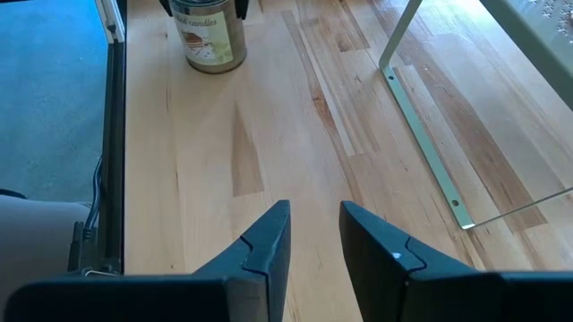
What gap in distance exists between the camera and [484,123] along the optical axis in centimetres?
34.6

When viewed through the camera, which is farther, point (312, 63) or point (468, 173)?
point (312, 63)

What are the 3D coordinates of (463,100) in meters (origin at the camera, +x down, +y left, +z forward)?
(-0.076, -0.214, 0.362)

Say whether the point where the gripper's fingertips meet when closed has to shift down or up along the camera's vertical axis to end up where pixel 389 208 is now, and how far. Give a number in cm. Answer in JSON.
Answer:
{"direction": "down", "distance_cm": 2.9}

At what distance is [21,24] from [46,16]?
12.2cm

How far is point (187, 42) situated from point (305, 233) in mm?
251

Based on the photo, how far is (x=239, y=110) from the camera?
1.102ft

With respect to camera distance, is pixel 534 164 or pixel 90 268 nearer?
pixel 90 268

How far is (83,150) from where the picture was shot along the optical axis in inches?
47.52

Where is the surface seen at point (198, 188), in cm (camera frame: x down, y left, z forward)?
(2.7, 9.4, 28.9)

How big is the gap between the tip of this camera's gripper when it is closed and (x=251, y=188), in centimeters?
19.0

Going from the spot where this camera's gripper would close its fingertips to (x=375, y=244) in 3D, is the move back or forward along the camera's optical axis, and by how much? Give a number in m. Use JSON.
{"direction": "back", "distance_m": 0.038}

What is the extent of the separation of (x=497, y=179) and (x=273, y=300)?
334 millimetres

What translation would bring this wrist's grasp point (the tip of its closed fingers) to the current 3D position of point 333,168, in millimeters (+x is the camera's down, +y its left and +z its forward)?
(-11, -33, 198)

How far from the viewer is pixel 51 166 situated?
3.818 ft

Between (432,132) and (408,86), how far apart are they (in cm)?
7.1

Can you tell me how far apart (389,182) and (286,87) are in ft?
0.543

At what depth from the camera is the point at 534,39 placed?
188 millimetres

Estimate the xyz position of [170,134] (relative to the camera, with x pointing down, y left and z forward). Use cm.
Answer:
(-2.9, 13.3, 31.6)

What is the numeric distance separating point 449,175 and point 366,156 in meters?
0.091

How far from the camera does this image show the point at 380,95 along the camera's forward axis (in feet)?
1.173

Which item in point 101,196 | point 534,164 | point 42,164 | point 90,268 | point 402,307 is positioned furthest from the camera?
point 42,164

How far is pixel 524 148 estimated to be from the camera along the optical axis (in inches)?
13.09

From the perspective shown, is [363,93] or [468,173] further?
[363,93]

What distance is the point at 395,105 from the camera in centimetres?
35.1

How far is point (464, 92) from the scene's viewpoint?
0.367 meters

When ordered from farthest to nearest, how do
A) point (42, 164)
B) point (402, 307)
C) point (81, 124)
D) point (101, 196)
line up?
1. point (81, 124)
2. point (42, 164)
3. point (101, 196)
4. point (402, 307)
